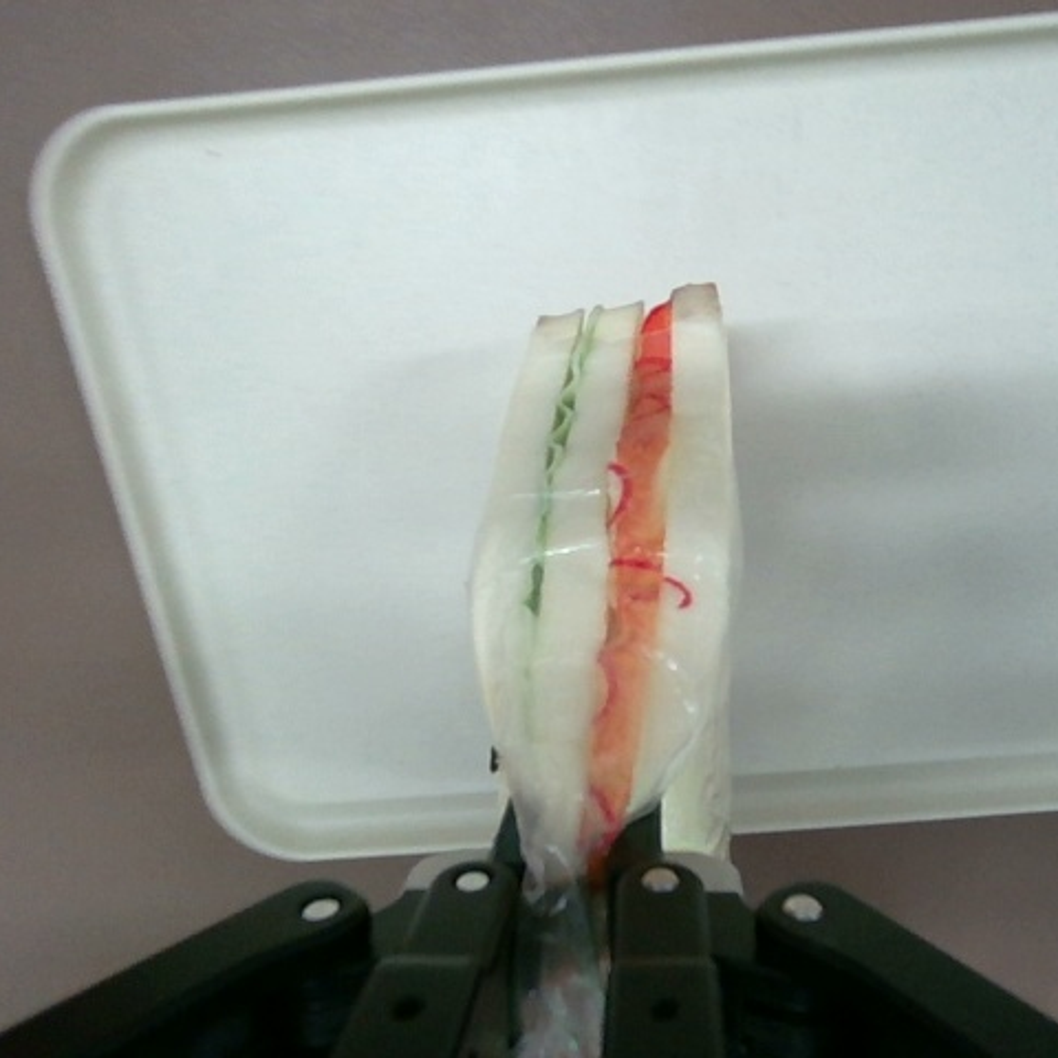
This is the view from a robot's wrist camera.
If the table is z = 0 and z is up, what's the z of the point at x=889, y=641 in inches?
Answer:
0.0 inches
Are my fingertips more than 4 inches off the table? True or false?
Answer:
true
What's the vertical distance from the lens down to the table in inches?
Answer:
11.2 inches
